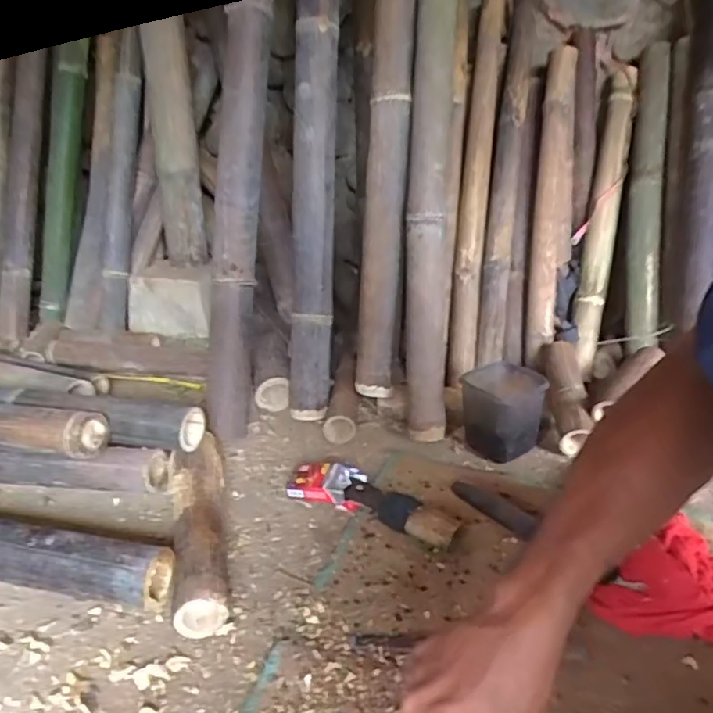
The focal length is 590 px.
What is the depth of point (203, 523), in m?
0.74
